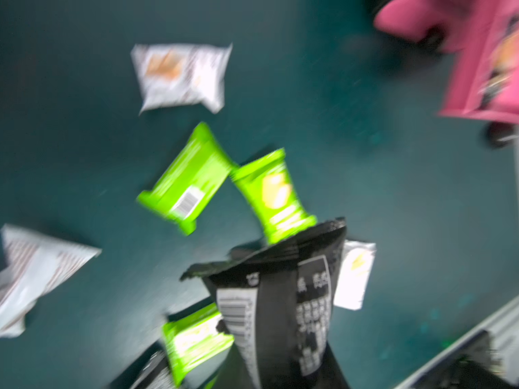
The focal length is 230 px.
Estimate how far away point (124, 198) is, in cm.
19.2
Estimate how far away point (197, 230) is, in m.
0.216
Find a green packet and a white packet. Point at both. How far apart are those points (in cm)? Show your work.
Green packet: at (187, 187), depth: about 19.8 cm
White packet: at (180, 71), depth: about 18.9 cm
Gap in the image plane: about 9.0 cm
Depth gap = 19.8 - 18.9 = 0.9 cm
Straight-line distance = sqrt(gap in the image plane^2 + depth gap^2) = sqrt(9.0^2 + 0.9^2) = 9.0 cm
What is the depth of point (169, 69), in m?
0.187
